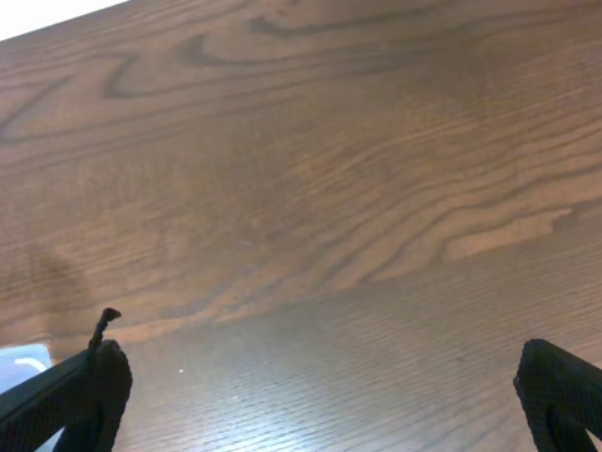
- I need to know which is nearer the camera, the point at (215, 210) or the point at (110, 402).
= point at (110, 402)
- the depth at the point at (255, 193), in m?
= 0.397
- Estimate depth: the point at (467, 358). Use m.
= 0.353
- Distance of the point at (275, 72) from the lens, in m?
= 0.409
- The point at (146, 171) is how far from the camera, in m?
= 0.416
- If I drew a straight line from the point at (183, 418) to the point at (215, 210), how long would it be, in m?
= 0.197
- In this picture, how far from the camera is the point at (183, 418), in m?
= 0.382
